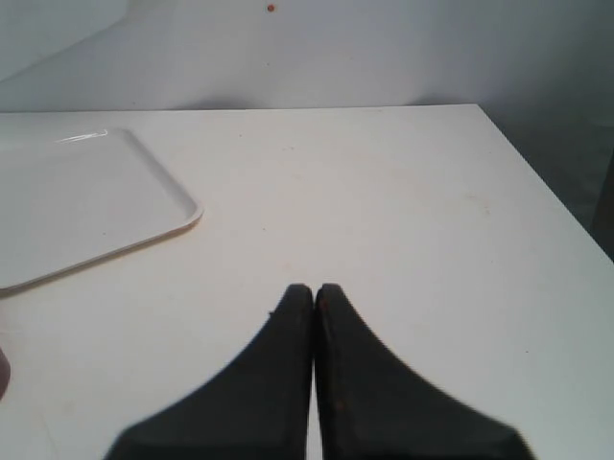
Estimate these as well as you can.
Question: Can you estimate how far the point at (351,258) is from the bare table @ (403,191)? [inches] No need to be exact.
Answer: 5

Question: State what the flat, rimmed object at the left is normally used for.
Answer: holding or carrying items

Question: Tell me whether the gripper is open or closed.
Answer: closed, or very nearly

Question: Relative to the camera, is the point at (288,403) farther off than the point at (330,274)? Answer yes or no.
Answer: No

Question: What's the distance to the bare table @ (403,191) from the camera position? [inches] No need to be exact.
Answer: 20

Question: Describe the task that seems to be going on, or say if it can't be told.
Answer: can't be told

